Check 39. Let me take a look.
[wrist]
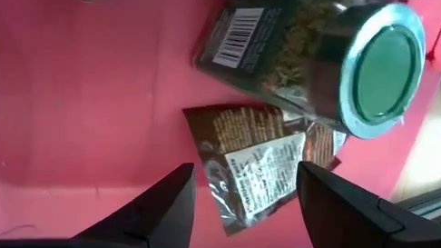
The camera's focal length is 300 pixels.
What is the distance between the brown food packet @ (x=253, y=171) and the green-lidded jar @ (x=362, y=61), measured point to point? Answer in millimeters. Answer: 115 mm
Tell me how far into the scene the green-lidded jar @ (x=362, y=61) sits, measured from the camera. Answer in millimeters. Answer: 90 mm
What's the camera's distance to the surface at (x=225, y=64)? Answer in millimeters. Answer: 140 mm
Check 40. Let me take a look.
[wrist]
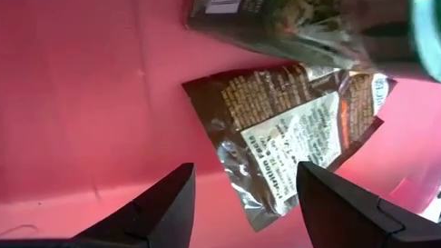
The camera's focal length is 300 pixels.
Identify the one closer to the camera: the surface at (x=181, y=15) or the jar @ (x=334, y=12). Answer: the jar @ (x=334, y=12)
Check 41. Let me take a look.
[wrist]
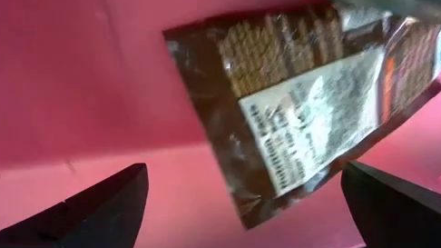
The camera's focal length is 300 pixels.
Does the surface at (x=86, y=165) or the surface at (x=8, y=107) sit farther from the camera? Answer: the surface at (x=86, y=165)
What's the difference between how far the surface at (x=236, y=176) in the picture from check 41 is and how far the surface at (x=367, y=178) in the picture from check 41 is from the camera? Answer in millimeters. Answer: 23 mm
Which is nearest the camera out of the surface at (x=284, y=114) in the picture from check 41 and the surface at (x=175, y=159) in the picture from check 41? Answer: the surface at (x=284, y=114) in the picture from check 41
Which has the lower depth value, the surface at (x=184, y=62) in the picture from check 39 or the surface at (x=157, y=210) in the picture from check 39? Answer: the surface at (x=157, y=210) in the picture from check 39
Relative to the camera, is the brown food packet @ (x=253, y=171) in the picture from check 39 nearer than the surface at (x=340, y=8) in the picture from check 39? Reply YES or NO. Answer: NO
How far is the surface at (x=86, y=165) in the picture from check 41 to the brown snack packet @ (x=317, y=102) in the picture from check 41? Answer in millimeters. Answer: 103 mm
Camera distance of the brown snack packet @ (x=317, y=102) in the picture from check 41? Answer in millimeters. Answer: 120 mm
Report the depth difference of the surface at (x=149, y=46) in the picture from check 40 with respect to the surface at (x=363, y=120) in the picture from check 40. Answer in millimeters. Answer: -44 mm
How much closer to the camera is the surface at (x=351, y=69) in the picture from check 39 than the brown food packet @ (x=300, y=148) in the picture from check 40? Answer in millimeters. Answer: 70 mm
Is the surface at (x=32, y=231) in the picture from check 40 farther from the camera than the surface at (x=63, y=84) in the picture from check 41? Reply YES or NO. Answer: YES
